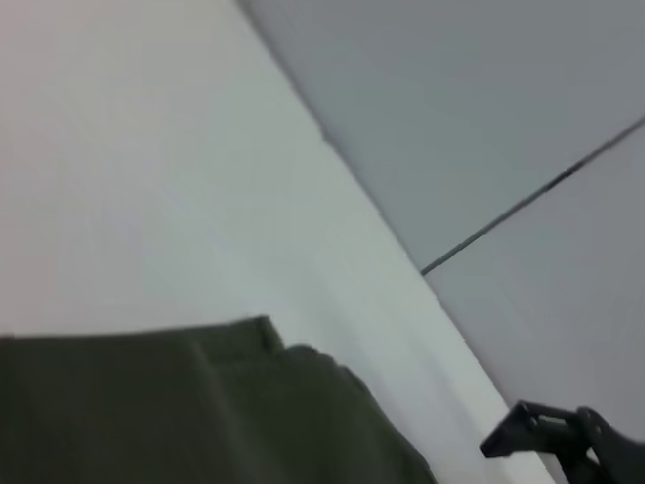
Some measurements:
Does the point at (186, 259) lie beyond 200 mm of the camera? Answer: Yes.
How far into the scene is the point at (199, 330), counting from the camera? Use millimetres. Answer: Around 404 mm.
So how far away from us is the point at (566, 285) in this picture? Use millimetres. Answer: Around 785 mm.
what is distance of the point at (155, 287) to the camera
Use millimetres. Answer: Around 400 mm.
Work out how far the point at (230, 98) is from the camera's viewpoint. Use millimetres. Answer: Around 677 mm.
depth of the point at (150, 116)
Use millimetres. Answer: Around 522 mm.
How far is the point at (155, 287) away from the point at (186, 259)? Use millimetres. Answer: Around 45 mm.
